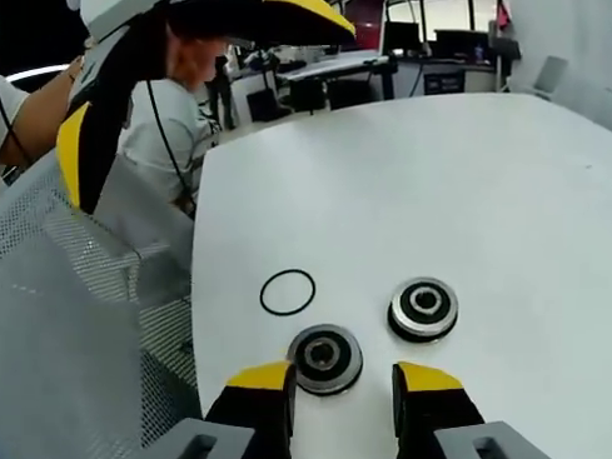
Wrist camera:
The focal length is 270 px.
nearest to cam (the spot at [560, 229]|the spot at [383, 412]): the spot at [383, 412]
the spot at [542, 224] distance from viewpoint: 0.184 metres
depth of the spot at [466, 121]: 0.424 metres
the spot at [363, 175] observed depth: 0.310 metres
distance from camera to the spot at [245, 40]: 0.115 metres
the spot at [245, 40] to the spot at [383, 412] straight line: 0.215 metres
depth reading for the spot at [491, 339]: 0.126 metres
